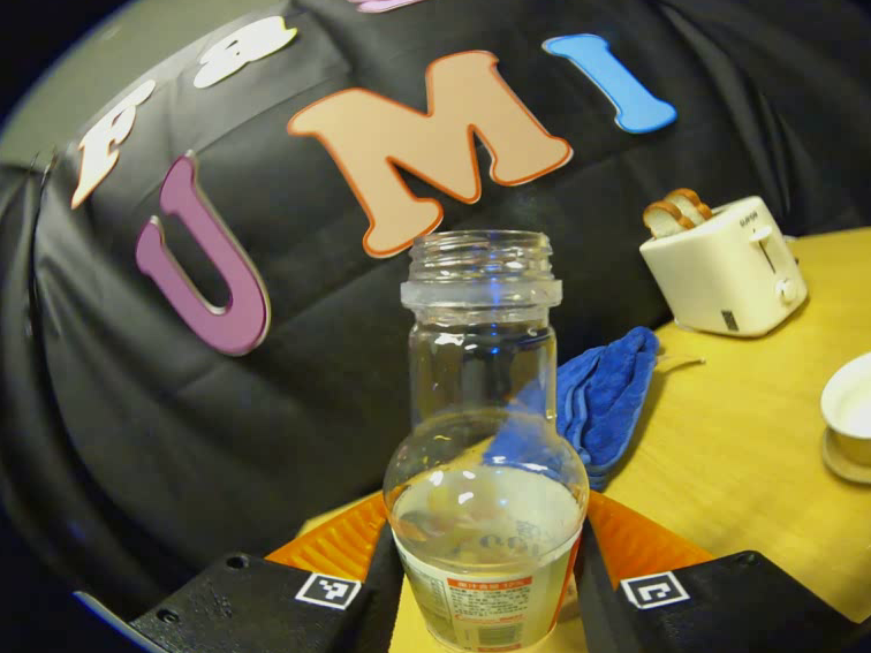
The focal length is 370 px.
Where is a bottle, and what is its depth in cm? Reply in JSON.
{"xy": [483, 479], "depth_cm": 8.8}
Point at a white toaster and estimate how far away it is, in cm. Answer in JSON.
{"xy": [724, 266], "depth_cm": 33.3}
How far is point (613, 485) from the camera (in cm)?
27.6
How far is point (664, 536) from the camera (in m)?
0.090
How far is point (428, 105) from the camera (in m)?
0.411
